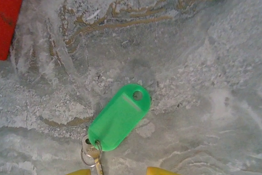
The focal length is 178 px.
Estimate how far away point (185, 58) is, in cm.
10.3
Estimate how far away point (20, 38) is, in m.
0.121
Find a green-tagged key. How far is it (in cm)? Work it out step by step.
Position in the image: (119, 117)
Edges: (94, 146), (144, 88)
Size in pixels = sqrt((144 - 94)**2 + (146 - 88)**2) = 77 px
Real size ~ 4.8 cm
Distance = focal length * real size / size in pixels = 178 * 4.8 / 77 = 11.1 cm
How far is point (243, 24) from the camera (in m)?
0.095
